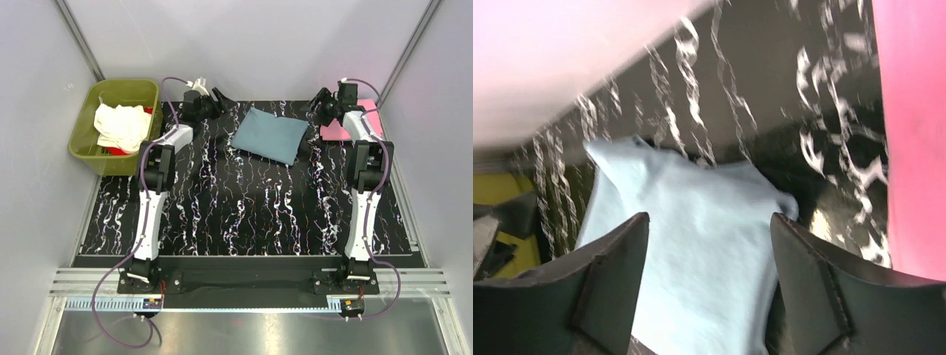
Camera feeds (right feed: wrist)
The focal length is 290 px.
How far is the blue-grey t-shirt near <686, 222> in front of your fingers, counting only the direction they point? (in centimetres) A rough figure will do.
Roughly 4 centimetres
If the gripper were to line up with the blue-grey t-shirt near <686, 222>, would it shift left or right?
Left
